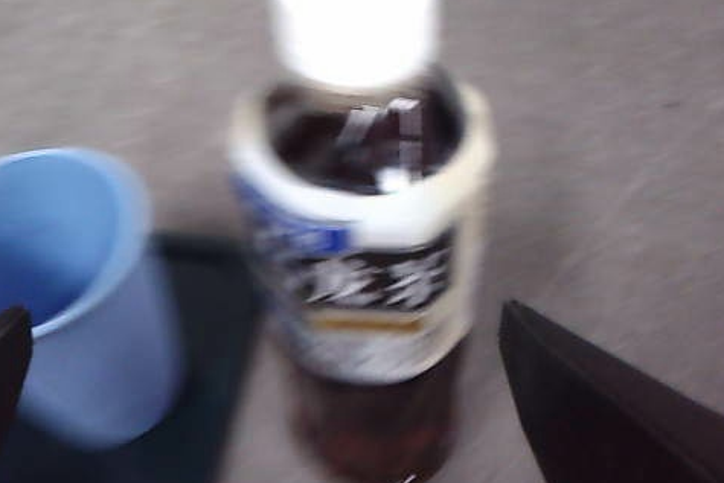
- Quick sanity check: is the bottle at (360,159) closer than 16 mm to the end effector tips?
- Nope
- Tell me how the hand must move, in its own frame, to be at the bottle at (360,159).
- 19 mm to the right / 22 mm up / 27 mm forward
